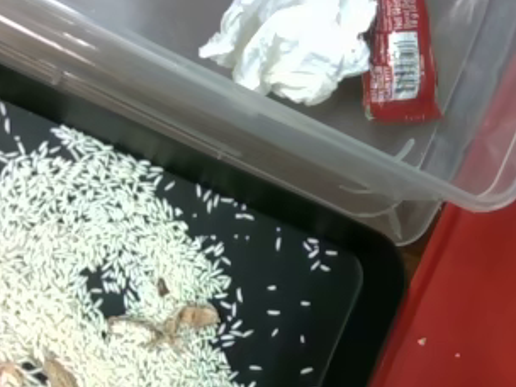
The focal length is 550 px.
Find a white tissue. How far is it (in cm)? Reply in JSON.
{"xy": [289, 39], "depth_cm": 25.9}
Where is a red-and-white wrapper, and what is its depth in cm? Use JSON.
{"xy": [401, 75], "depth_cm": 27.9}
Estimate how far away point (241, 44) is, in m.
0.262
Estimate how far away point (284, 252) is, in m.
0.293
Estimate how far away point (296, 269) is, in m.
0.295
